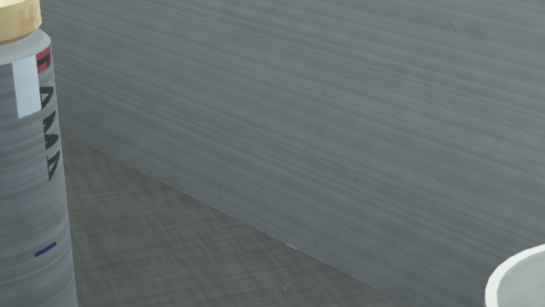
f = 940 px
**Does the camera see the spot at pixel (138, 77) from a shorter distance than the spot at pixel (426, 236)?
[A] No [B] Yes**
A

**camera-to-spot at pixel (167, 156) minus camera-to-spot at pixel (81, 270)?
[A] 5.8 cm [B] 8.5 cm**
B

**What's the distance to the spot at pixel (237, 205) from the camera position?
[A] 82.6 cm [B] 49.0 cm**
B

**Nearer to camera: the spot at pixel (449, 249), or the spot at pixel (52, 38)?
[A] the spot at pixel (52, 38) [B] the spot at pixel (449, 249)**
B

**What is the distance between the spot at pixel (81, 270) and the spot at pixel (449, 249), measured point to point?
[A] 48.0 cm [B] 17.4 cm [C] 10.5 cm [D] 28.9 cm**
B

